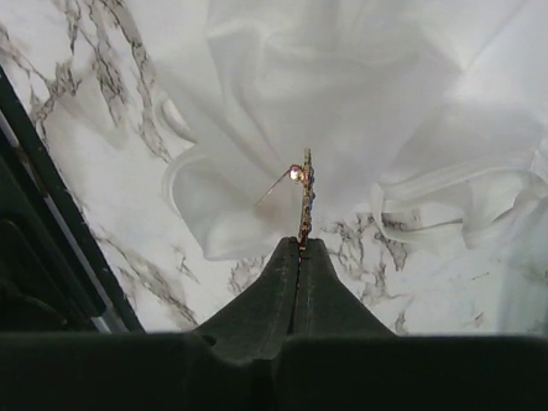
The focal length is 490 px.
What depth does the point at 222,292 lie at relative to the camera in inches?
13.97

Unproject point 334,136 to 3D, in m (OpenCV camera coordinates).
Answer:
(0.028, -0.032, 0.224)

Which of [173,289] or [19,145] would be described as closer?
[19,145]

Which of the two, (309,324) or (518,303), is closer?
(309,324)

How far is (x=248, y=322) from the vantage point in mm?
87

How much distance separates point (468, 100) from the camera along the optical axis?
0.219 m

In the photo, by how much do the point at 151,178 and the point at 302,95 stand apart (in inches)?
4.92

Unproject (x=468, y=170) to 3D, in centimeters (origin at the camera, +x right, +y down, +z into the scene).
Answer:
(9.3, -1.7, 22.3)

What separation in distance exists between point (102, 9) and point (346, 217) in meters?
0.167

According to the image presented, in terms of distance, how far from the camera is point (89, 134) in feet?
0.959

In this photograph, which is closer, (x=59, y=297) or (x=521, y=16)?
(x=521, y=16)

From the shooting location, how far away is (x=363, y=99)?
0.716ft

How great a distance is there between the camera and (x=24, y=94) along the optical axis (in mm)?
285

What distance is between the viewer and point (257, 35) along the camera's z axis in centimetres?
22.0

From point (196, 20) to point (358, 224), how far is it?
0.141 m

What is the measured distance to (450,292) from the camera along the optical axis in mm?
301

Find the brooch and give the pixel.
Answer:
(306, 188)

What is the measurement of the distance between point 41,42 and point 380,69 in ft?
0.578
